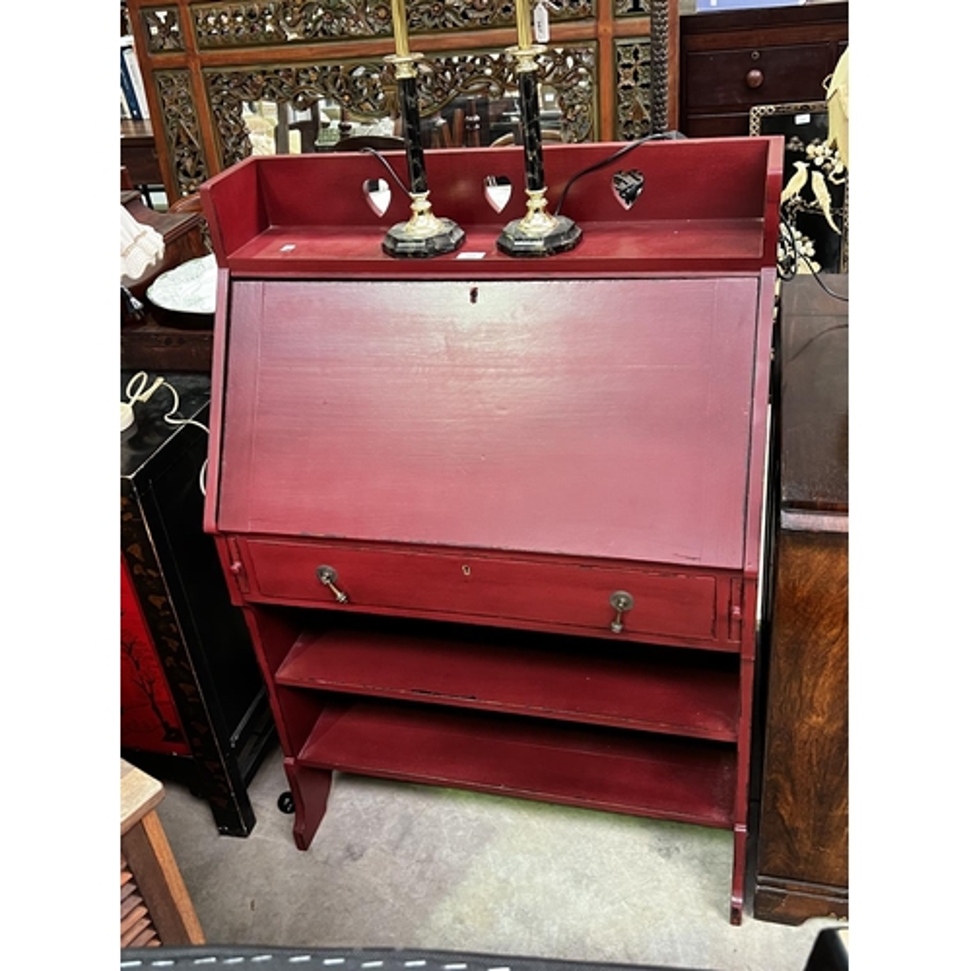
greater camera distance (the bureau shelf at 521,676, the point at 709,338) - the bureau shelf at 521,676
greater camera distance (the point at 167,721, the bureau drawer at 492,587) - the point at 167,721
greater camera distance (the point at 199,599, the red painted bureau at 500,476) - the point at 199,599
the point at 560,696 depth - 236 centimeters
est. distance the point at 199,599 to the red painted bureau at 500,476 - 68 centimeters
